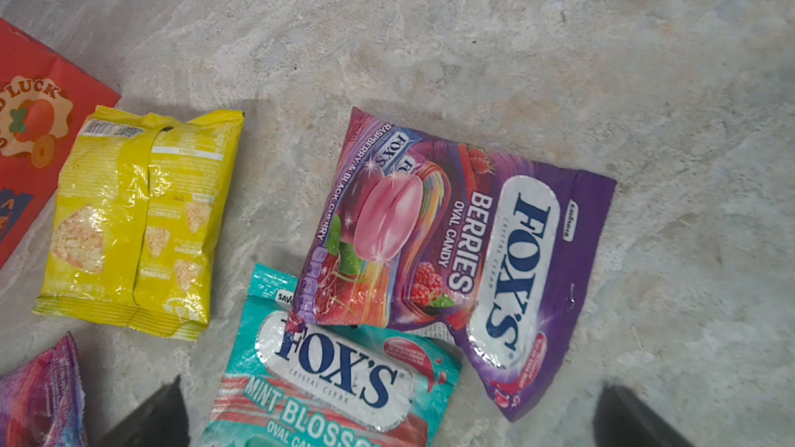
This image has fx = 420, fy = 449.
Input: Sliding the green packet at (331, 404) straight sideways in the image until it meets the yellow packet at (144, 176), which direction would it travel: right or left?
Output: left
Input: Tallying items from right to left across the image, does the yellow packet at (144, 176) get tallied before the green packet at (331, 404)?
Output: no
